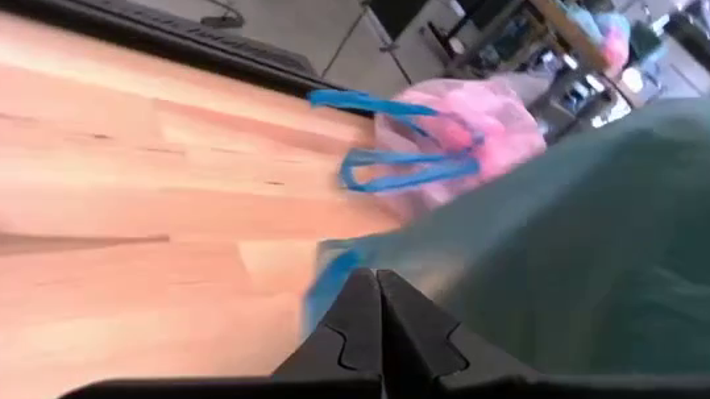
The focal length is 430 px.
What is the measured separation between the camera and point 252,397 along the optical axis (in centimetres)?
3.4

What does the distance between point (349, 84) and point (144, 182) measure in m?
2.44

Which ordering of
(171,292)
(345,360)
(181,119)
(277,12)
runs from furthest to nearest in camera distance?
(277,12) > (181,119) > (171,292) > (345,360)

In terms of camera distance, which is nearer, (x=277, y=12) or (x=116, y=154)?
(x=116, y=154)

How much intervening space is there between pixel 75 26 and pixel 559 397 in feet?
1.30

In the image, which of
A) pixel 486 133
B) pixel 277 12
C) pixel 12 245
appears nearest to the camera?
pixel 12 245

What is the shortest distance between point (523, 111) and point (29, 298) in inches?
22.58

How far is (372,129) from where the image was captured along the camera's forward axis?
1.825ft

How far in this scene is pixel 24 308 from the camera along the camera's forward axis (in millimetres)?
197

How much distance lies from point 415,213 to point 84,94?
0.32 metres

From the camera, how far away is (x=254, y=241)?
0.32m

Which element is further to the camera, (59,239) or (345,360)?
(59,239)

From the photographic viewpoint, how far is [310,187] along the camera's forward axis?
39.8cm

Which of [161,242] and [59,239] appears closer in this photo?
[59,239]

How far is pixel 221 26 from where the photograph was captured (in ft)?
6.65

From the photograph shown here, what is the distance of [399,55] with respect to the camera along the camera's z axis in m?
3.56

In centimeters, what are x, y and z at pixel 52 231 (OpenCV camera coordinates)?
(-16.6, 1.7, 22.5)

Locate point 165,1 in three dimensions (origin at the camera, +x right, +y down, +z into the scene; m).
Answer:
(-0.827, -0.859, 1.846)

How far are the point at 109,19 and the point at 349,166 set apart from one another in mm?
243

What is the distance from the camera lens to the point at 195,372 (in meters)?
0.23

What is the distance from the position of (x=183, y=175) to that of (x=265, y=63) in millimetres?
190

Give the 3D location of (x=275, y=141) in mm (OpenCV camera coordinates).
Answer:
(-75, -55, 404)

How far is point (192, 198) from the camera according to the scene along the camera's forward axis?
301 mm
